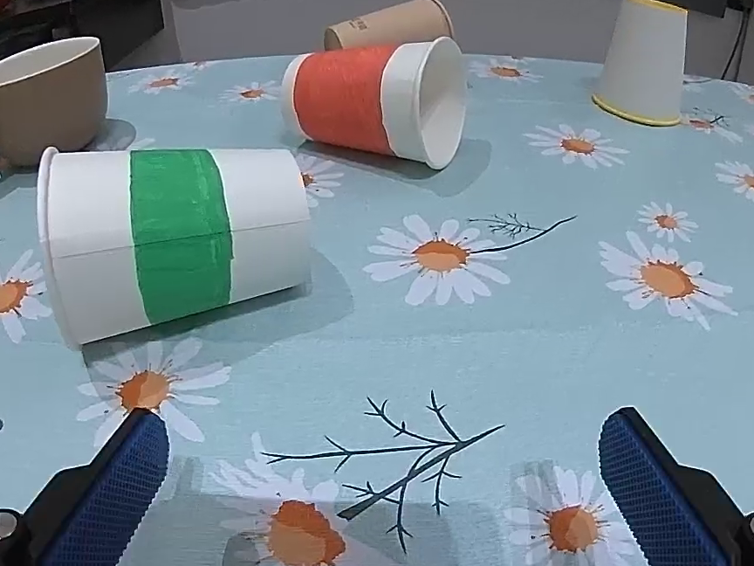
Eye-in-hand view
Prompt: Provide the 3D position vector of the beige mug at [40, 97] in the camera's frame, axes x forward, y left, z up, in m.
Response: [0.272, 0.209, 0.103]

